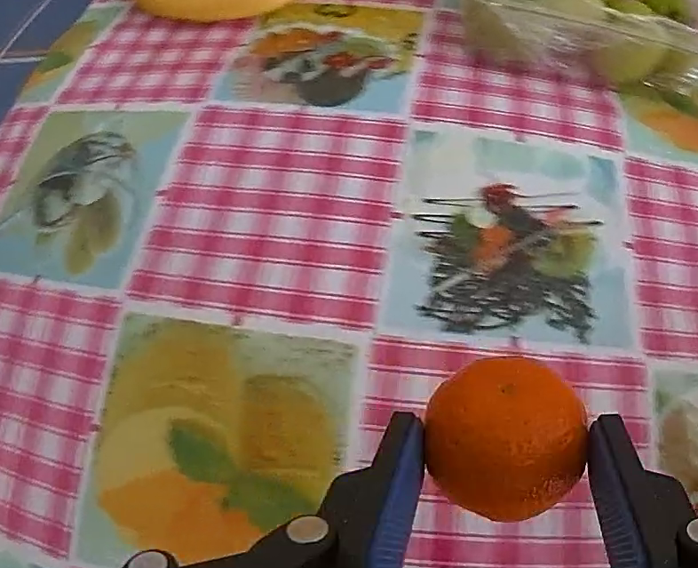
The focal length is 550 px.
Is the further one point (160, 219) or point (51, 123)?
point (51, 123)

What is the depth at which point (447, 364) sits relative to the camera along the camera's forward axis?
0.230 m

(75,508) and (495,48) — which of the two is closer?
(75,508)

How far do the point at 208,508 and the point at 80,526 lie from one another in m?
0.065

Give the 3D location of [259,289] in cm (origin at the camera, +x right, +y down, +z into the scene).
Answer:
(-4.2, 0.2, 25.3)

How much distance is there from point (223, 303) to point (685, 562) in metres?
0.220

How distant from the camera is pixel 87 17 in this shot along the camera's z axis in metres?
0.382

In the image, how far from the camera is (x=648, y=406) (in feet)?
0.694

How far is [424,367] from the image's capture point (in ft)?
0.756

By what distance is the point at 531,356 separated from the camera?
9.00 inches

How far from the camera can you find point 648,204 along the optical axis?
26.2cm

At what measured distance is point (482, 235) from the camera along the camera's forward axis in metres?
0.260

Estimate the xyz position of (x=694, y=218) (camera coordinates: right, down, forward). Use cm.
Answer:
(18.8, -3.8, 25.7)

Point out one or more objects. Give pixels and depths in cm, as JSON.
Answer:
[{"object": "orange", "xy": [506, 437], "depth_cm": 10.8}]

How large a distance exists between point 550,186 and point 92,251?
9.71 inches

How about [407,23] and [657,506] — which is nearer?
[657,506]

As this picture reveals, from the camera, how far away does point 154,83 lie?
0.325 meters

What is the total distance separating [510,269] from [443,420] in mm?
149
